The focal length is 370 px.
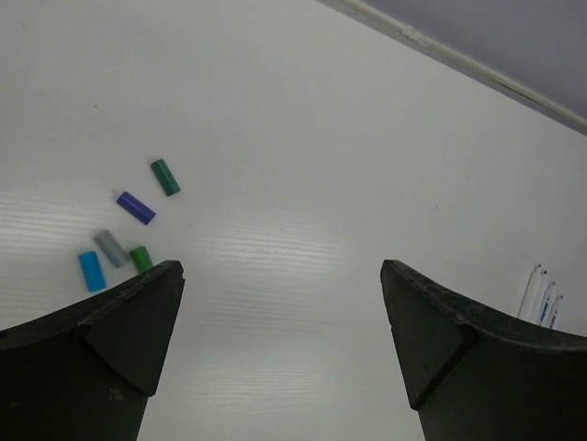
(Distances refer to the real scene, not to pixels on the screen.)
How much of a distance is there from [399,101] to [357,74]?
0.214ft

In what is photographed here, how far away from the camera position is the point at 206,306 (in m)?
0.319

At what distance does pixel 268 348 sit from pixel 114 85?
0.868 feet

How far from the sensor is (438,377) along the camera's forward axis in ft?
0.303

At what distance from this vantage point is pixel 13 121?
10.39 inches

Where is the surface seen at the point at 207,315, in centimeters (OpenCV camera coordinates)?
(-7.5, 8.3, 31.9)

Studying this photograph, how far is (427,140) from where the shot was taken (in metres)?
0.457

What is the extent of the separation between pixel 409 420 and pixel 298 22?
458mm

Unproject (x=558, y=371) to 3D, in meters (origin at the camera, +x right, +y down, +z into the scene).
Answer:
(0.037, 0.021, 0.050)

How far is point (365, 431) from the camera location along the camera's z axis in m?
0.387

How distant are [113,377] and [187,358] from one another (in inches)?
9.13

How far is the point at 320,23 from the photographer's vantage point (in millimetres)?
393

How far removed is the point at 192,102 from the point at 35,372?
0.293 meters

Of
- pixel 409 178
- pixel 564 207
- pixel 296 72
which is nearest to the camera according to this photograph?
pixel 296 72

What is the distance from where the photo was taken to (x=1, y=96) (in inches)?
10.31

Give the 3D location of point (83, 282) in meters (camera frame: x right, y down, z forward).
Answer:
(-0.161, 0.047, 0.277)

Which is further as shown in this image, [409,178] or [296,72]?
[409,178]

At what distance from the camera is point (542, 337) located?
6.8 cm

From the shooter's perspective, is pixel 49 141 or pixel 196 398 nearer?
pixel 49 141

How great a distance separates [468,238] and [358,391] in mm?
247

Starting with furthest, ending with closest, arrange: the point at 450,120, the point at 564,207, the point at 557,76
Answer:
1. the point at 564,207
2. the point at 557,76
3. the point at 450,120

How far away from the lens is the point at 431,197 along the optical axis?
1.488 ft

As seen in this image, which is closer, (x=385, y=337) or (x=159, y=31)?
(x=159, y=31)
